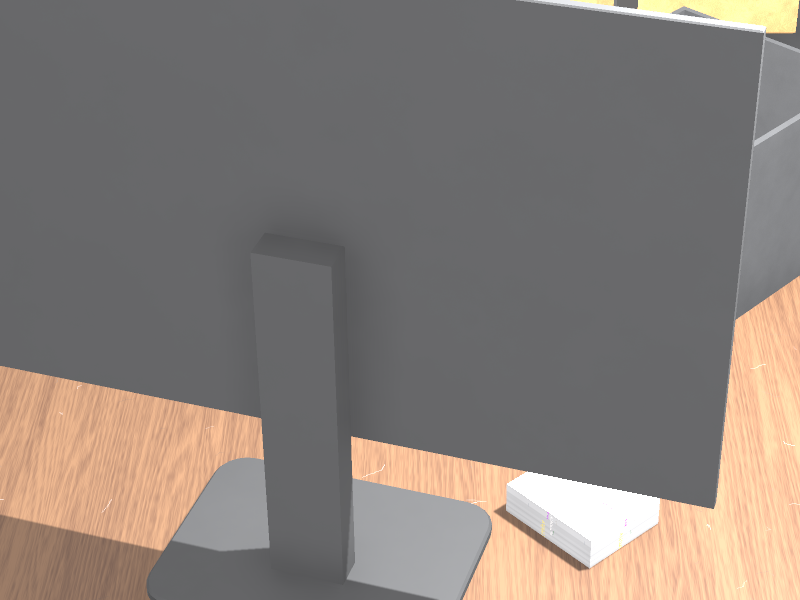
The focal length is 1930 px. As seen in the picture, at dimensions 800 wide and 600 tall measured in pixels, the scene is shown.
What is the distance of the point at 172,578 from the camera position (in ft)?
4.51

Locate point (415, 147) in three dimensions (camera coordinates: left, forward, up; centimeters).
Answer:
(-0.9, 117.8, 9.3)

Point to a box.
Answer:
[581,514]

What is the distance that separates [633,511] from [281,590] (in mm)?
262

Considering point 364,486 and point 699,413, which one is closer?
point 699,413

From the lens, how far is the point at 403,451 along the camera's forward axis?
1.51 metres

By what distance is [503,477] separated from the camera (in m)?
1.48

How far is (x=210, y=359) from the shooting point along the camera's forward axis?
132.8 cm

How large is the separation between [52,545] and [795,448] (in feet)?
1.89

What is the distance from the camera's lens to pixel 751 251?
1.62 meters

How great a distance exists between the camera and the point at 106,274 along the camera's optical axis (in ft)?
4.32

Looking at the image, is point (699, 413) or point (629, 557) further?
point (629, 557)

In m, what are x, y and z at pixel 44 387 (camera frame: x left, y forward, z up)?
(0.292, 1.582, -0.072)

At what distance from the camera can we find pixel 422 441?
51.42 inches

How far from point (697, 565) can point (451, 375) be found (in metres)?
0.26

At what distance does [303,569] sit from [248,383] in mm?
146

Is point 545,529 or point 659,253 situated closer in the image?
point 659,253

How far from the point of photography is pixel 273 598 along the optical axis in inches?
53.44
